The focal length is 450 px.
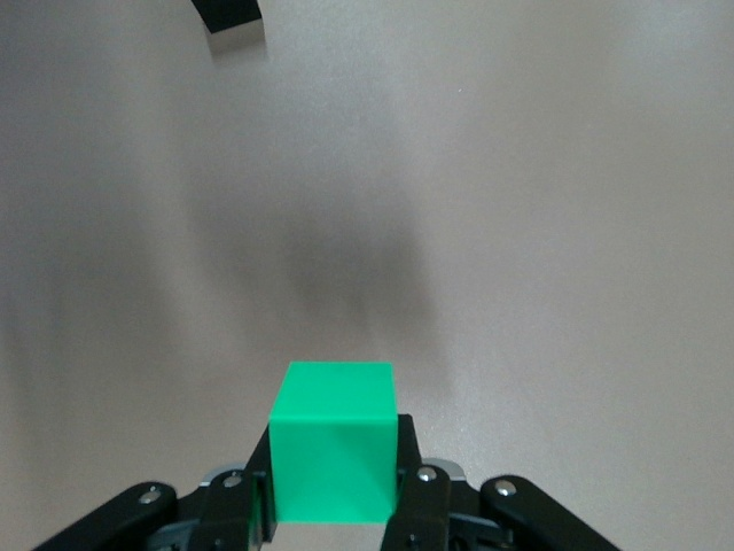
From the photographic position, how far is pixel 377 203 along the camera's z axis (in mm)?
263

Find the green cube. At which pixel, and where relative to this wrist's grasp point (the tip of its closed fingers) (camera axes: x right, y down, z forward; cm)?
(334, 441), offset (0.2, -1.7, -4.9)

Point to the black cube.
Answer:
(231, 15)

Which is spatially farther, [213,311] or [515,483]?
[213,311]

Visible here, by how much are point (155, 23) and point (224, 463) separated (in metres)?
0.274

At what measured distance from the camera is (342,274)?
0.260 m

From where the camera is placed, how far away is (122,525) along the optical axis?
9.7 cm

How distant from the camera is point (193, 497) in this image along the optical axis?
4.62 inches

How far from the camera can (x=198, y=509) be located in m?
0.109

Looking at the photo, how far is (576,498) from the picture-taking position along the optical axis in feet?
0.799

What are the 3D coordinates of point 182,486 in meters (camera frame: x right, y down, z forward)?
(-0.107, 0.119, 0.252)

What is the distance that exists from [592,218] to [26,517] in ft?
1.211

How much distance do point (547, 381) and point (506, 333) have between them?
3.5 centimetres

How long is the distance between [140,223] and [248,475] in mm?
202

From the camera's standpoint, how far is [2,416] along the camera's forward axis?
259 mm

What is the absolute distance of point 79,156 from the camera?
0.894 feet

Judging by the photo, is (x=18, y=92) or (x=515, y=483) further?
(x=18, y=92)

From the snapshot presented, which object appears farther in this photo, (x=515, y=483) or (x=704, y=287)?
(x=704, y=287)

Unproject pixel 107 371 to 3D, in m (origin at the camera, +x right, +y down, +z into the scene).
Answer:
(-0.155, 0.055, 0.259)
